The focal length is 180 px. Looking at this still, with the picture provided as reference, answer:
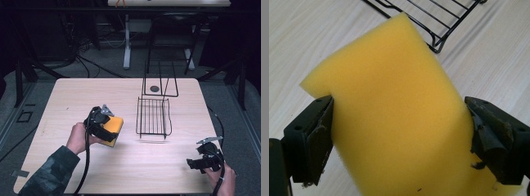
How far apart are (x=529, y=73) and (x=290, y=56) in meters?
0.321

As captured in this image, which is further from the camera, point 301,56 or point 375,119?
point 301,56

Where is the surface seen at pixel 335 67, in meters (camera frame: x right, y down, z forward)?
(-0.037, -0.018, 0.101)

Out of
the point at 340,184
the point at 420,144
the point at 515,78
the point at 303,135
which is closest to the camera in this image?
the point at 303,135

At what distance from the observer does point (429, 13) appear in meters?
0.260

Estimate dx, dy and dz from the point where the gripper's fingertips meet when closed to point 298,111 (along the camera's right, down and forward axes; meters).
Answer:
(-0.132, 0.010, 0.105)

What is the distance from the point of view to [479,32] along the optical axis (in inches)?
10.01

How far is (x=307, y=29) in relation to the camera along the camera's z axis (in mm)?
252

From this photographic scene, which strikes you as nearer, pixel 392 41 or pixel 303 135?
pixel 303 135

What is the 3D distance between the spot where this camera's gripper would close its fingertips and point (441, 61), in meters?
0.150

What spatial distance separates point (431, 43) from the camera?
0.248 metres

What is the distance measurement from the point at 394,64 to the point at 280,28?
0.816ft

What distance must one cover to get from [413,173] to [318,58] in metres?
0.216

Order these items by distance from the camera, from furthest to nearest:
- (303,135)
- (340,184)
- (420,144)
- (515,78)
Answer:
1. (515,78)
2. (340,184)
3. (420,144)
4. (303,135)

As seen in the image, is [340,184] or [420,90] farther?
[340,184]

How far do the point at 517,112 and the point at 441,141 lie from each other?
0.590ft

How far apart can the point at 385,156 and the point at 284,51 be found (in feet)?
0.792

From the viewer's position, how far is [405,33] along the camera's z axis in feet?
0.359

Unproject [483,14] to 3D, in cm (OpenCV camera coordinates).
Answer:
(11.9, -11.8, 26.2)

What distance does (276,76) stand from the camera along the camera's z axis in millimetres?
231

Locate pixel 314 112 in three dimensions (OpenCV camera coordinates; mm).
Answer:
(-38, 6, 77)

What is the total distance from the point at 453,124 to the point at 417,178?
32mm

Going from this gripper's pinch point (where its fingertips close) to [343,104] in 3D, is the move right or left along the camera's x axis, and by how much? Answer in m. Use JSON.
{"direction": "left", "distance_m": 0.030}

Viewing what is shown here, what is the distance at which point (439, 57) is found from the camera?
0.244 meters

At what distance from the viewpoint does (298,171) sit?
0.064m

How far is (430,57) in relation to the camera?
0.106m

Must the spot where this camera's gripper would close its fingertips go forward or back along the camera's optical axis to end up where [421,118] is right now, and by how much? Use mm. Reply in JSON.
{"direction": "back", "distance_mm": 22}
